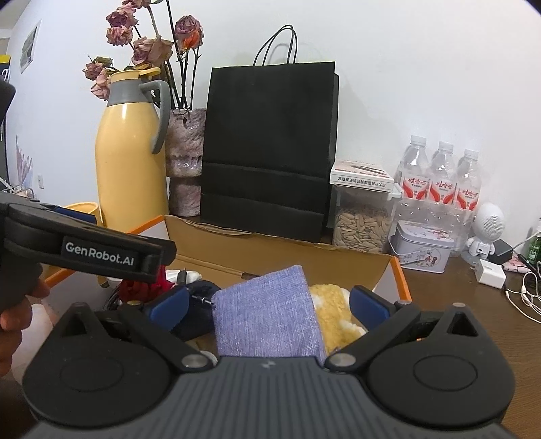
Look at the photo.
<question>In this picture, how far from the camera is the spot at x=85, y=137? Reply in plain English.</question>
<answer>From the viewpoint of this photo, the spot at x=85, y=137 is 75.1 centimetres away.</answer>
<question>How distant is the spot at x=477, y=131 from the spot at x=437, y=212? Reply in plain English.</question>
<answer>Straight-line distance, the spot at x=437, y=212 to the spot at x=477, y=131: 20.9 centimetres.</answer>
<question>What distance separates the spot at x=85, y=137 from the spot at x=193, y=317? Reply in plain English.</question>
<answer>The spot at x=85, y=137 and the spot at x=193, y=317 are 94.9 centimetres apart.</answer>
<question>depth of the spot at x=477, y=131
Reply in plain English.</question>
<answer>In this image, the depth of the spot at x=477, y=131 is roughly 36.4 centimetres.</answer>
